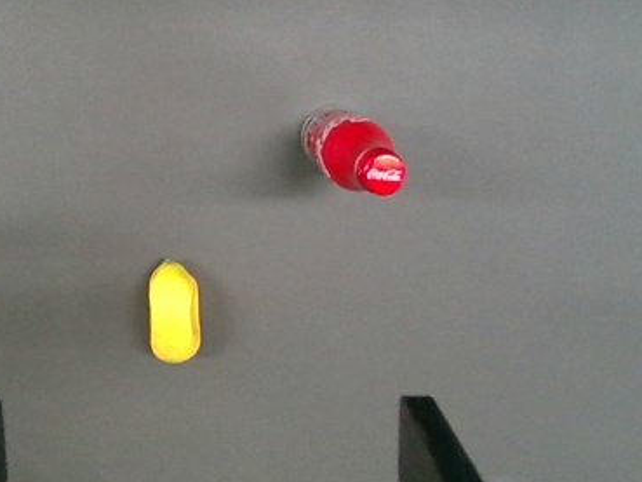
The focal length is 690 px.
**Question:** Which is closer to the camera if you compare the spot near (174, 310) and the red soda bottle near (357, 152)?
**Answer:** the red soda bottle

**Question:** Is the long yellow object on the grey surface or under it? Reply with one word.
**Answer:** On

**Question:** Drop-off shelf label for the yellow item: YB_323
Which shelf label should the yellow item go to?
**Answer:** Shelf label YB_323

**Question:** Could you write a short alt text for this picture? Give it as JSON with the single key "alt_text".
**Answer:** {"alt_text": "A red Coca-Cola bottle and a long yellow object on a plain grey surface"}

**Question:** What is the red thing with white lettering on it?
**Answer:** It is a Coca-Cola bottle.

